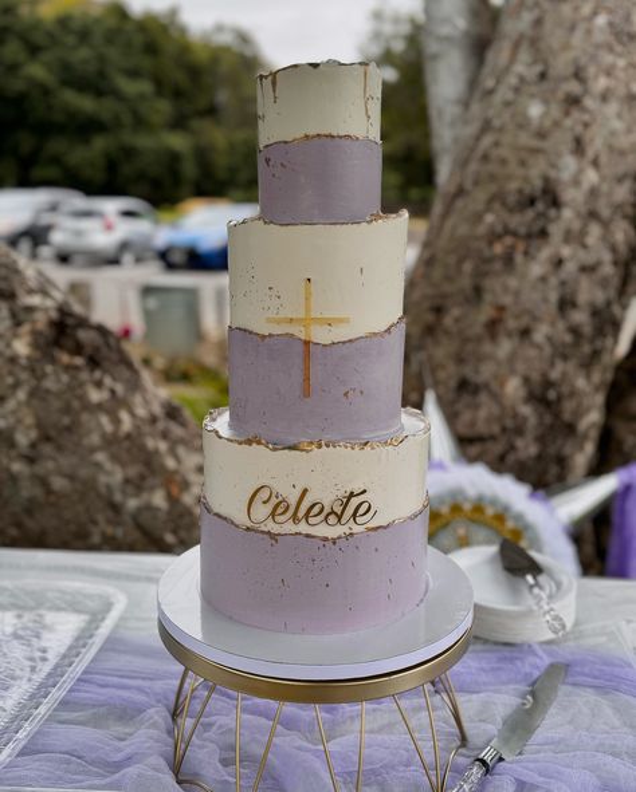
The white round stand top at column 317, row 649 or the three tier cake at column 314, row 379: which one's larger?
the three tier cake
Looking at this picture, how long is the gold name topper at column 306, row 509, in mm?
120 mm
